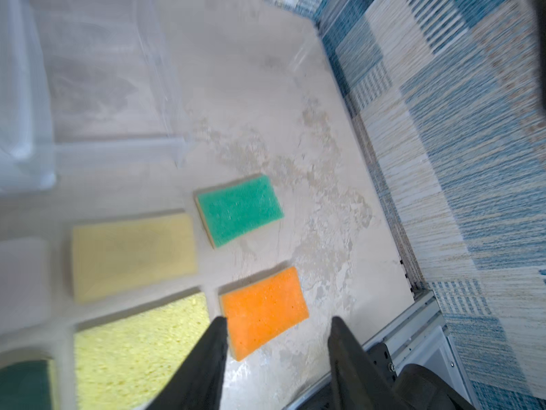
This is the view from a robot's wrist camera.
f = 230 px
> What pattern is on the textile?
Blue and white woven patchwork
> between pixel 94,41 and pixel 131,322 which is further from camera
pixel 94,41
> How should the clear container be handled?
Grip it gently by a side wall, since thin plastic may flex or crack.
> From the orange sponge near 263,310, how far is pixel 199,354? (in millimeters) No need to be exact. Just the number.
253
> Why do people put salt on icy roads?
To melt the ice
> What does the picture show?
A dark two-fingered gripper is above a pale, worn surface with several colourful sponge-like blocks and a clear plastic container, beside a blue and white patterned textile.
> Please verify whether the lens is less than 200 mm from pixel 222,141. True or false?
False
